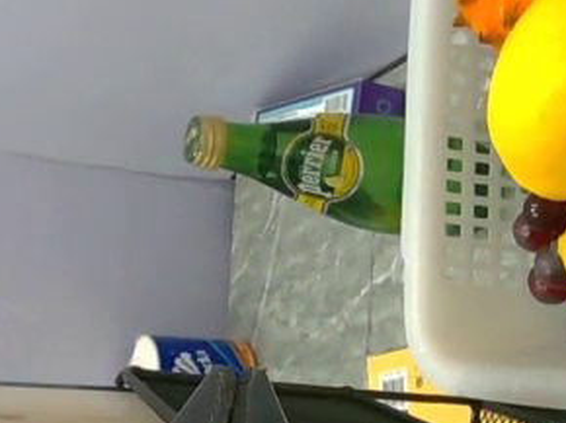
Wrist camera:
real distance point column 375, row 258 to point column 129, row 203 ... 0.354 metres
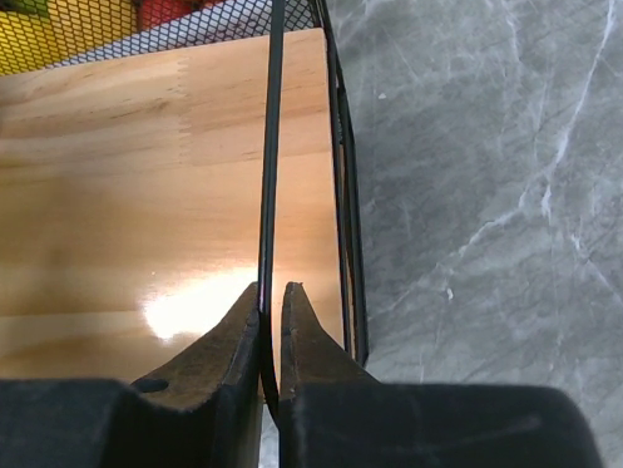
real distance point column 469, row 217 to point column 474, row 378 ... 0.111 metres
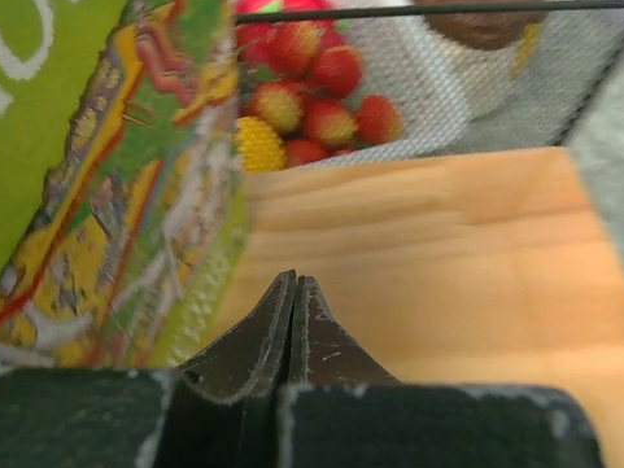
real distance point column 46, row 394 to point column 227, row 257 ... 0.159 metres
